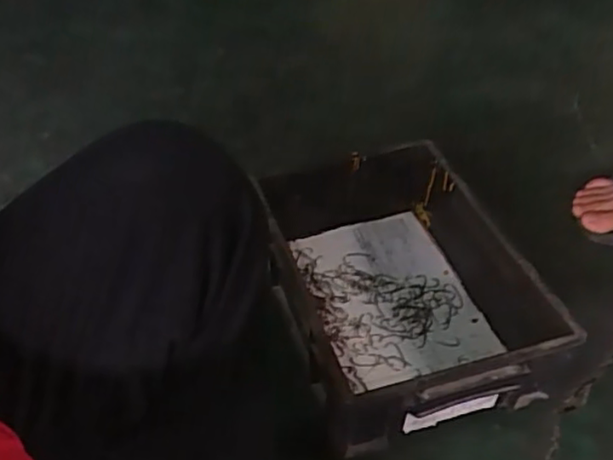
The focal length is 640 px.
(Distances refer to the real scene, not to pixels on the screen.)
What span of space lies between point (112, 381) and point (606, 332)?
65.7 centimetres

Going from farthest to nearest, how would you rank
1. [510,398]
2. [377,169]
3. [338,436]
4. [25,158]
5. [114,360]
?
1. [25,158]
2. [377,169]
3. [510,398]
4. [338,436]
5. [114,360]

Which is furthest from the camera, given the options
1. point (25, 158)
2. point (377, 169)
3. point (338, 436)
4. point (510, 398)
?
point (25, 158)

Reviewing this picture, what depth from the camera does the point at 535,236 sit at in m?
0.930

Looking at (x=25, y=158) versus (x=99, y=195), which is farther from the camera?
(x=25, y=158)

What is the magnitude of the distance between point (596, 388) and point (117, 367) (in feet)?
1.989

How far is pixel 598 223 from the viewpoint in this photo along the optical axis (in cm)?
89.6

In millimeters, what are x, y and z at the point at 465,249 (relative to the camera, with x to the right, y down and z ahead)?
(193, 24, 795)

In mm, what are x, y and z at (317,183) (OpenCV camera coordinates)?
(14, -60, 826)

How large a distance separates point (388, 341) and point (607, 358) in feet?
0.829

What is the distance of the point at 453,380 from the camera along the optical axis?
58.6cm

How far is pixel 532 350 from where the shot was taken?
0.610 m

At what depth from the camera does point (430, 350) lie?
74.6 cm

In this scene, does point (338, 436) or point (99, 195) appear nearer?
point (99, 195)

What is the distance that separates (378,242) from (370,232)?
0.024 meters

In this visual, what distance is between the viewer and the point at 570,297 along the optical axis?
84.0cm

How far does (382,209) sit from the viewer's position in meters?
0.873

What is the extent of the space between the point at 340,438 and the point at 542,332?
232mm

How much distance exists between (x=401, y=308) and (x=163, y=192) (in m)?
0.519

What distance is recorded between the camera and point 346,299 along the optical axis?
78.9cm

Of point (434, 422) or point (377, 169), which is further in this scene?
point (377, 169)

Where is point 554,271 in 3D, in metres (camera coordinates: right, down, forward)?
(0.338, 0.057, 0.894)

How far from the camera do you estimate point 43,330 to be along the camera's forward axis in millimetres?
305
